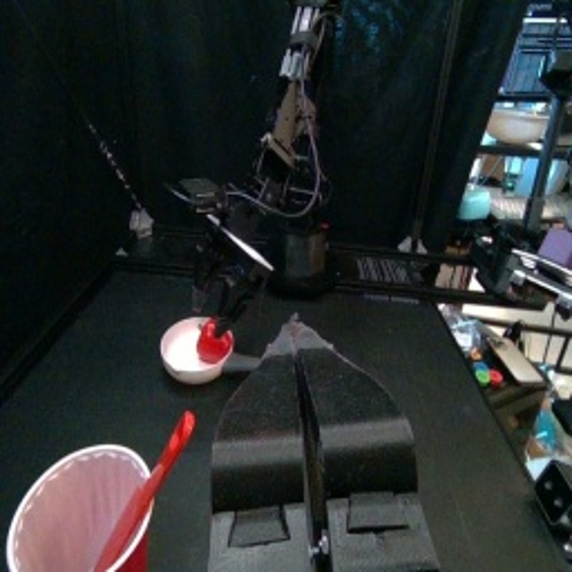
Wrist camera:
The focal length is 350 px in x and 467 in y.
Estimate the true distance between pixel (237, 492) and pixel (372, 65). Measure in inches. 40.2in.
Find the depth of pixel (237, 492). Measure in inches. 2.8in.
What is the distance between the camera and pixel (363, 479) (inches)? 2.8in.
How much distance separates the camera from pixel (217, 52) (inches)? 36.9in.
